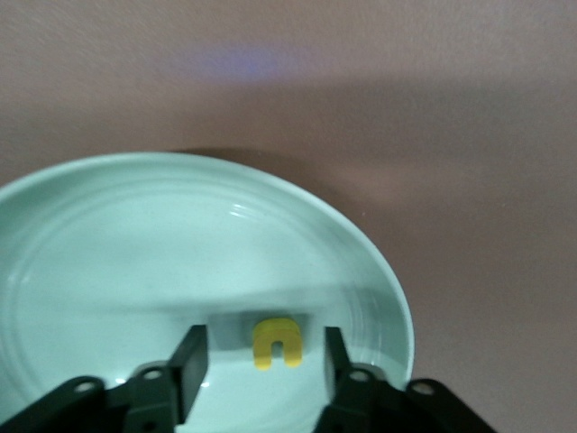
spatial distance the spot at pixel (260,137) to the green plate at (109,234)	72 millimeters.
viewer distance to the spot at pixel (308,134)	137 millimeters.
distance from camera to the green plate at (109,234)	140 millimeters.
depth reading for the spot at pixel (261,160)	139 millimeters.
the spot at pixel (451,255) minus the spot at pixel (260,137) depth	27 millimeters.
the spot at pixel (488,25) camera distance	127 millimeters.
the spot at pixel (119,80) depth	125 millimeters.
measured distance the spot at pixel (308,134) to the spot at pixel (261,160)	21 millimeters.
